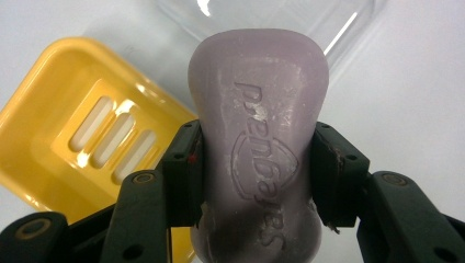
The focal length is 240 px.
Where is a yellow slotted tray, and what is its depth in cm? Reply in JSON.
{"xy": [91, 121], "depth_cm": 15.0}
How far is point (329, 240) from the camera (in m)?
0.16
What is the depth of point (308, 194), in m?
0.09
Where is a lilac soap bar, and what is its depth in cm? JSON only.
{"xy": [259, 68], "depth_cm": 7.6}
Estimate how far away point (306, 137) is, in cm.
8.3
